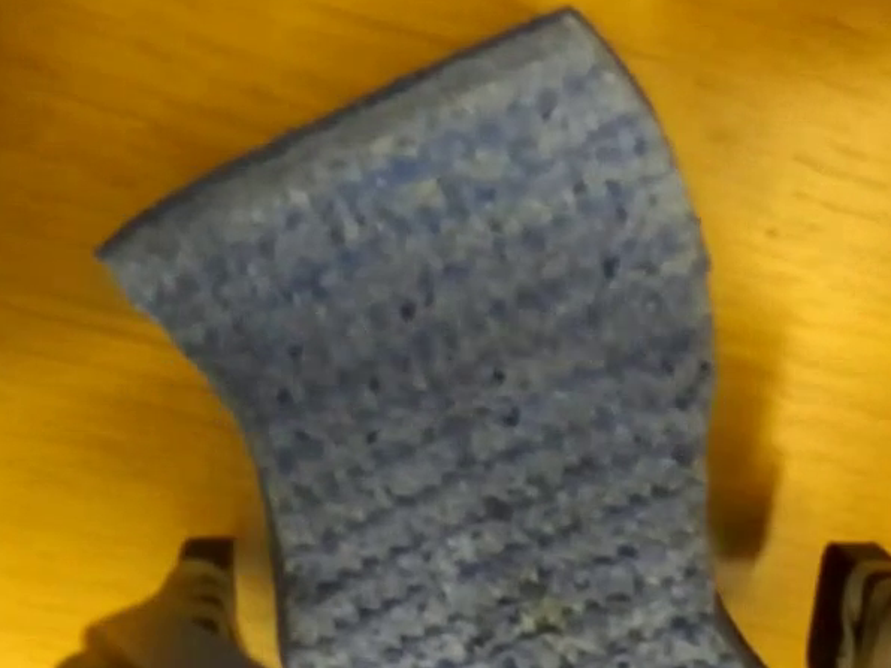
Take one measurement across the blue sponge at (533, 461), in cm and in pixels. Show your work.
Real size ~ 6.2 cm
Edges: (276, 577), (714, 381)
Apparent size = sqrt((714 - 276)**2 + (577 - 381)**2) = 480 px
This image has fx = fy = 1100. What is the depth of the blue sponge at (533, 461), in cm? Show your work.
Distance from the camera = focal length * real size / apparent size = 1100 * 6.2 / 480 = 14.2 cm
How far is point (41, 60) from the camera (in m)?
0.14
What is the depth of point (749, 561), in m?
0.17
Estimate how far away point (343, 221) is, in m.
0.13
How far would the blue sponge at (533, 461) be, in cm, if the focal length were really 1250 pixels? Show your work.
Distance from the camera = focal length * real size / apparent size = 1250 * 6.2 / 480 = 16.1 cm
